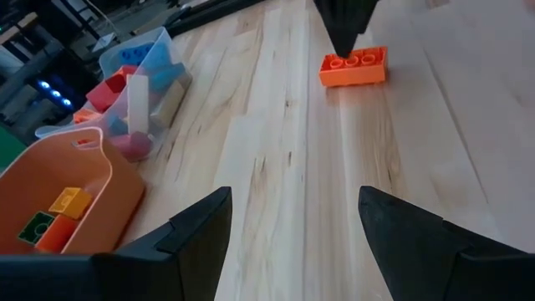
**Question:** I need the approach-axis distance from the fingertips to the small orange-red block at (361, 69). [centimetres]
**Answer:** 18.0 cm or so.

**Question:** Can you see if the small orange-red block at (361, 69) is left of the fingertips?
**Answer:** nope

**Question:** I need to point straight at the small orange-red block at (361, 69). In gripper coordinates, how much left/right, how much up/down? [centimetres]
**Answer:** The gripper should go 7.9 cm right and 4.2 cm up.

